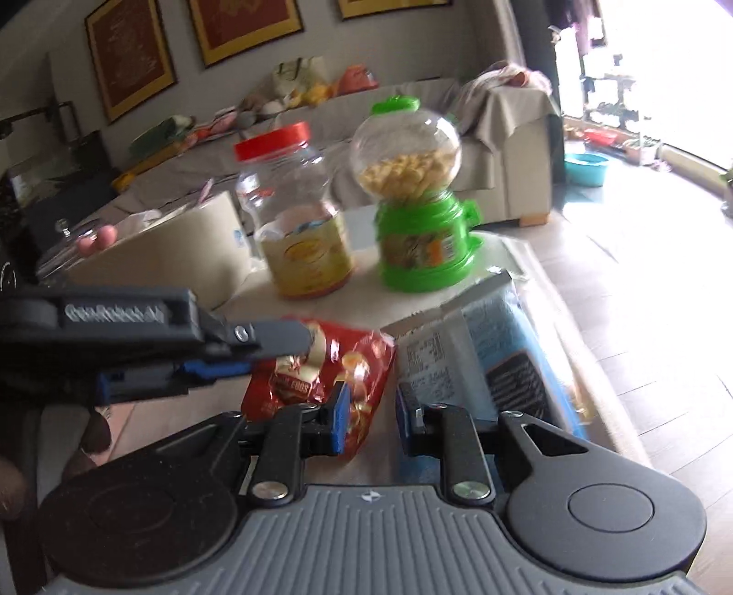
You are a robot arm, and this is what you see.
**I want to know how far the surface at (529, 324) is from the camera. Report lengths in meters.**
0.173 meters

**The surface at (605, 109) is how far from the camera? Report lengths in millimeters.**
2199 millimeters

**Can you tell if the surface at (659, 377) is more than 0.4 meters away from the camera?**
Yes

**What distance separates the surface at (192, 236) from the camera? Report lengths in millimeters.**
279 millimeters

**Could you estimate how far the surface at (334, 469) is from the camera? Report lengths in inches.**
6.1 inches

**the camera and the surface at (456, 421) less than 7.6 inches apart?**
Yes

